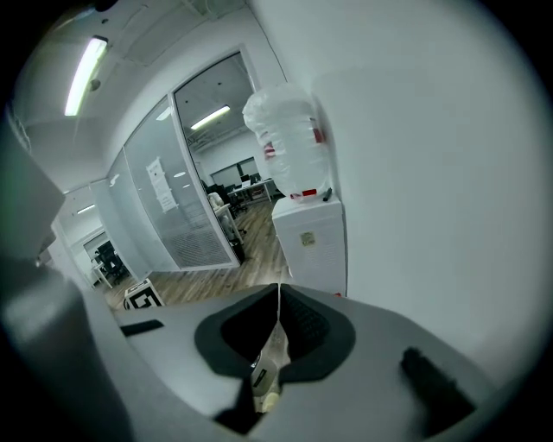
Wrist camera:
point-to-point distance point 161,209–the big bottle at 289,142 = 2003 millimeters
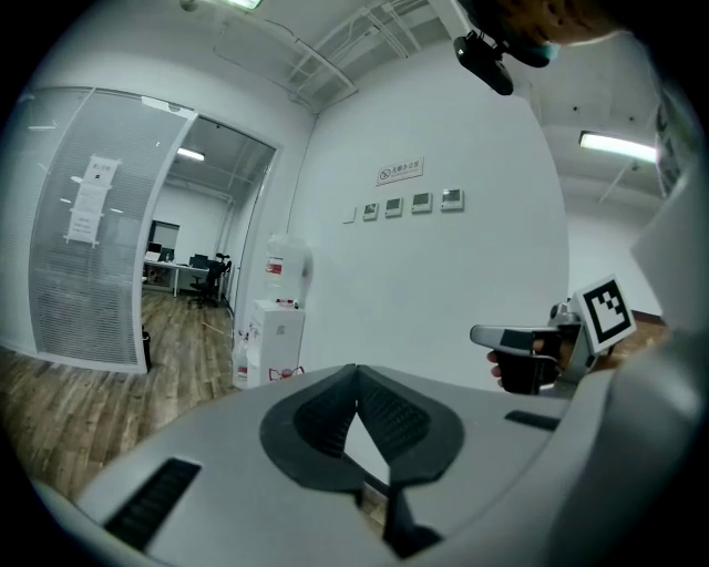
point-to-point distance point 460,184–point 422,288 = 445 millimeters
